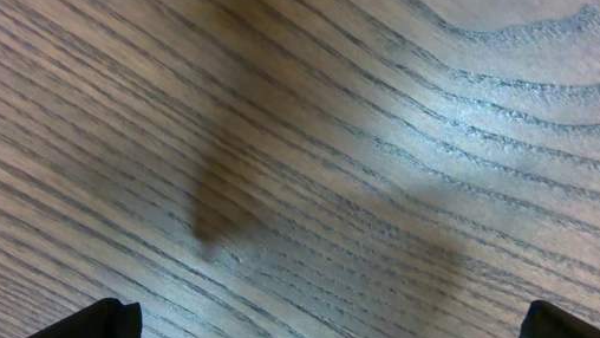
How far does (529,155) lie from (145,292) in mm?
131

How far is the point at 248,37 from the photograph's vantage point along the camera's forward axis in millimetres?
112

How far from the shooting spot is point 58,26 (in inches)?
4.53

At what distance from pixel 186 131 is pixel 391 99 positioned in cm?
6.2

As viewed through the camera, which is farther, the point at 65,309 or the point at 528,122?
the point at 65,309

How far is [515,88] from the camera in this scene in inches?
4.34

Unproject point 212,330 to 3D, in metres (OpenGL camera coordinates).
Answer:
(-0.030, -0.055, -0.130)

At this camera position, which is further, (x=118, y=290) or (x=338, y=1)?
(x=118, y=290)

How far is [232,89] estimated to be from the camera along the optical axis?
0.115 m

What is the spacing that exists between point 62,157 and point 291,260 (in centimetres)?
7.8

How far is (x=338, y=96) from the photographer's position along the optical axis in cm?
11.4

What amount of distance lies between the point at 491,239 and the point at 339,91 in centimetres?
6.7

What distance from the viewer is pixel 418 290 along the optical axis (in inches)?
4.84

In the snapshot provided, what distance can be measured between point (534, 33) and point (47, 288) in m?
0.173

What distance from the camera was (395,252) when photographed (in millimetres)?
121

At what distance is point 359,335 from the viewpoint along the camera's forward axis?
0.417 ft

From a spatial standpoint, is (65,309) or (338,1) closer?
(338,1)

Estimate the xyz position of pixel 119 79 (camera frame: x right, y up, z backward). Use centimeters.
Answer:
(-5.3, 2.6, -11.7)

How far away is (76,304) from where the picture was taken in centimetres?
13.1

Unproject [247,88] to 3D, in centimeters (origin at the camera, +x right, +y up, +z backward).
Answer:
(-1.5, 2.4, -11.5)

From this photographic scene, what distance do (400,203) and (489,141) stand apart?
32 millimetres
